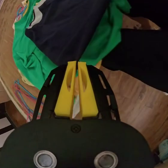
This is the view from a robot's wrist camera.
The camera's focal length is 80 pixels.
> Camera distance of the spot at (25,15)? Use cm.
30.9 cm.
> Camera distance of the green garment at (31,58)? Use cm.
34.4 cm.
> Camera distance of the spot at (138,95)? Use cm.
82.8 cm.
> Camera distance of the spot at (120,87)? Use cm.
86.7 cm.
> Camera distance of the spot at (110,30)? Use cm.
21.3 cm.
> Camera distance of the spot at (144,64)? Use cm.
20.4 cm.
